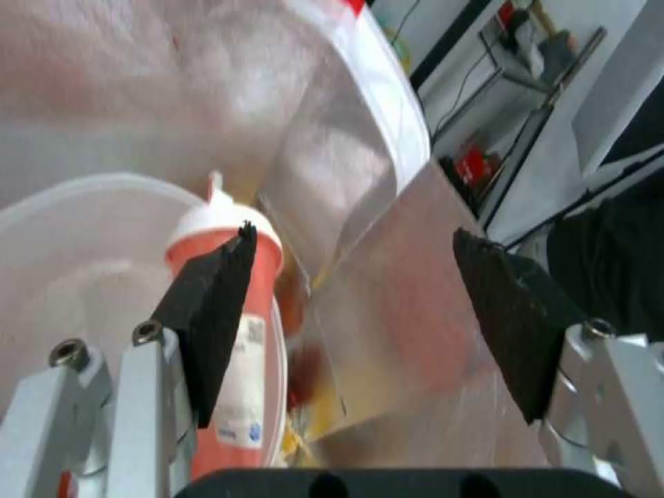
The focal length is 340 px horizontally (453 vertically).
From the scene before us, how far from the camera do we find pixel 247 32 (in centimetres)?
23.5

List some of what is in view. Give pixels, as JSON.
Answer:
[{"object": "large white bowl", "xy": [61, 277]}, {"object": "red drink cup", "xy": [243, 387]}]

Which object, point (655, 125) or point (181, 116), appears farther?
point (655, 125)

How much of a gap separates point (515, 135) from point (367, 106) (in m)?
2.522

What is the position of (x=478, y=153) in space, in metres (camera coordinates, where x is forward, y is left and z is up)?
(2.371, -1.058, 0.510)

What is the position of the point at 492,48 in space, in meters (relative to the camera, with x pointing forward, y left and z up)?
(1.504, -0.737, 0.683)

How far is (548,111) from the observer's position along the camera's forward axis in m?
2.059

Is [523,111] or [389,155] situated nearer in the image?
[389,155]

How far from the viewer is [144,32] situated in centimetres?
22.5

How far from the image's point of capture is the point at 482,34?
4.774 feet

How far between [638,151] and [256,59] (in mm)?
1567

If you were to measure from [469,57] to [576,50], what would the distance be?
928 millimetres

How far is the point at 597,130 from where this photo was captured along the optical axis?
1.322 m

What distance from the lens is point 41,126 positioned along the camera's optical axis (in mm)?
230

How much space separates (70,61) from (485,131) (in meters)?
2.260

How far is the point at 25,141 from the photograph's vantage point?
231 mm

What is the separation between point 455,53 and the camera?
142.5 cm

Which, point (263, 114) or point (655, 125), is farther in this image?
point (655, 125)
